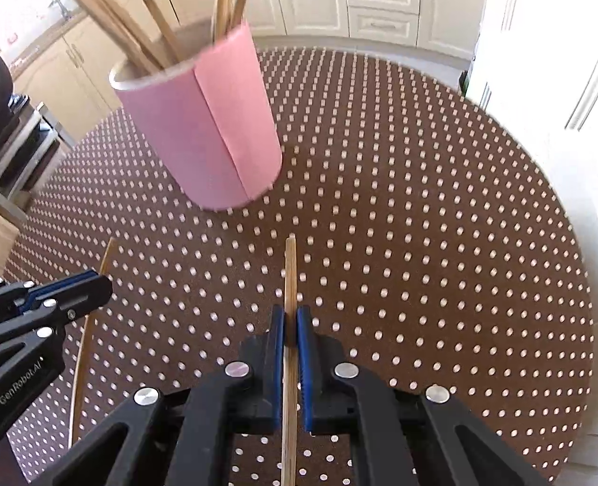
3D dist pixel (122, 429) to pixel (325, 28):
185.2 cm
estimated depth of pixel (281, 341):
9.5 cm
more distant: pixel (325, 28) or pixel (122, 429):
Pixel (325, 28)
